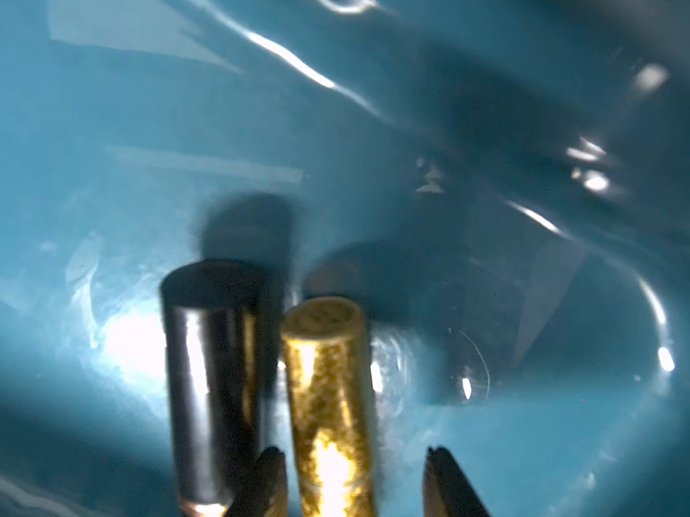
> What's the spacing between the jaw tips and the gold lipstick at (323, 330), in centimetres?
3.7
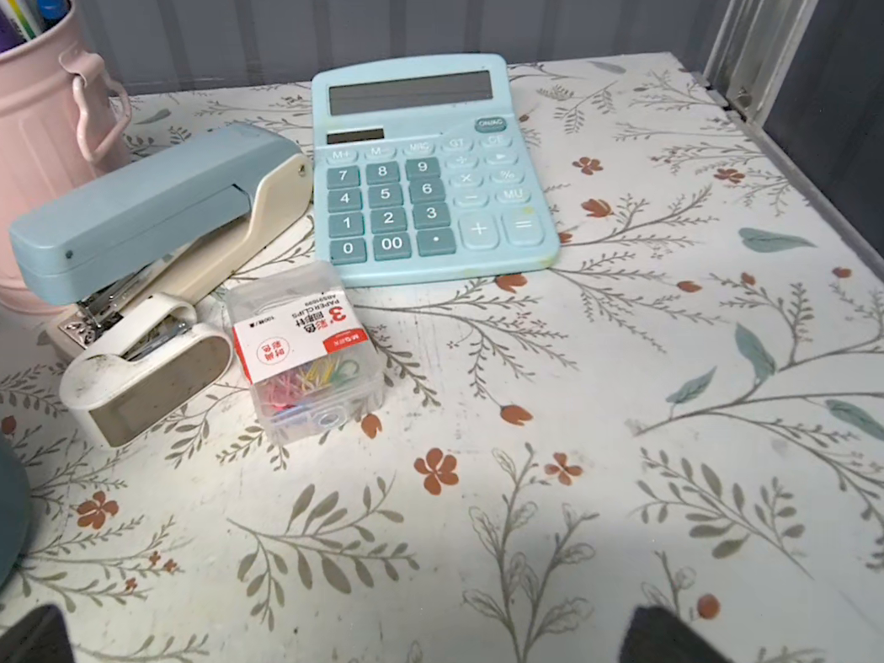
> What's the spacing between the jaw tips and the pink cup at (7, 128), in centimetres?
23.3
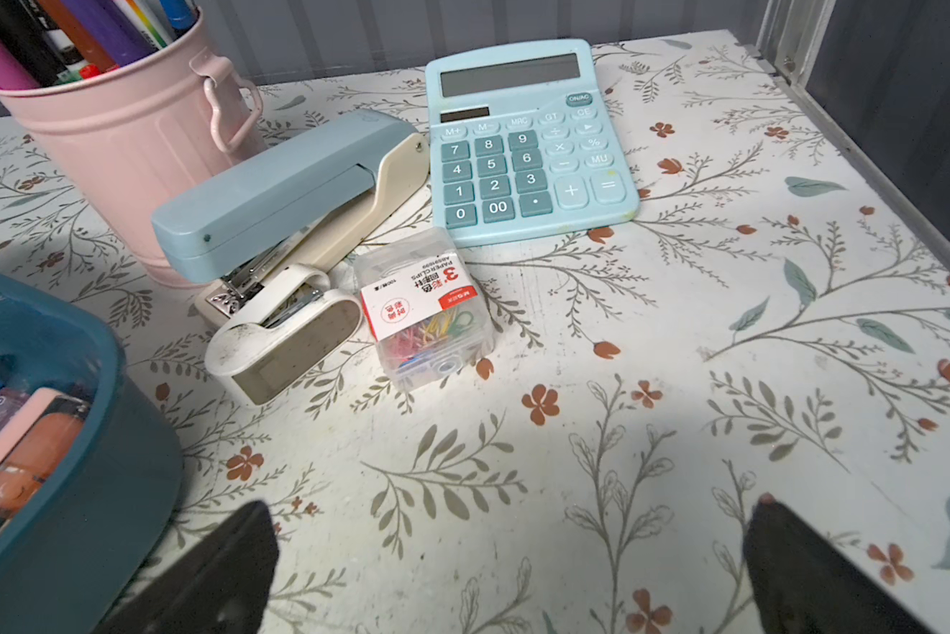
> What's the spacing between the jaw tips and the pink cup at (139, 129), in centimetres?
23.8
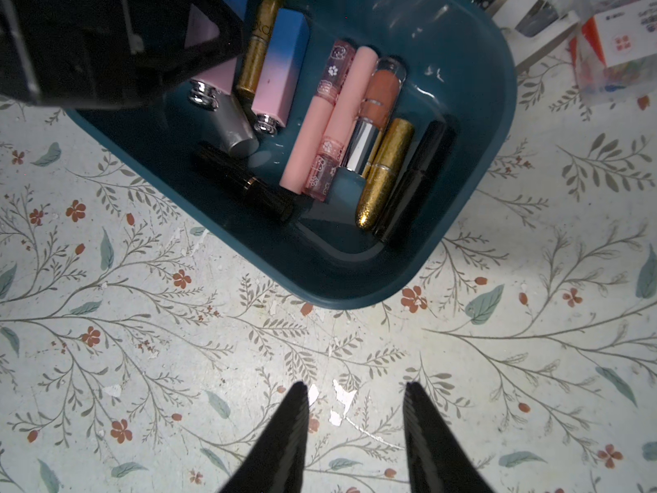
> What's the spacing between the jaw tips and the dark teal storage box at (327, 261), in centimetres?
11.8
